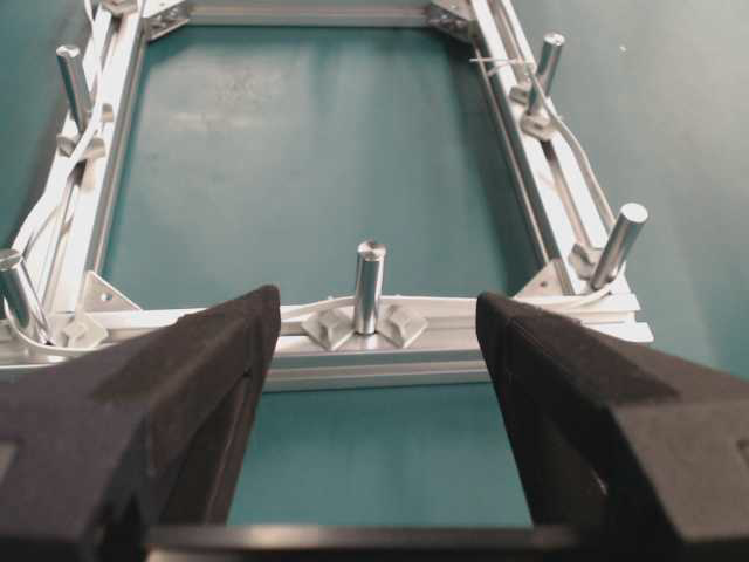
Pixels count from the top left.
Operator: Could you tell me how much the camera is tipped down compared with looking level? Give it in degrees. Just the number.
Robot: 49
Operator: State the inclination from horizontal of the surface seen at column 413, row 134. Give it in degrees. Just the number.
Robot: 0
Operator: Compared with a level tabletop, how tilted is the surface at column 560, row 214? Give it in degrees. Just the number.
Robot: 11
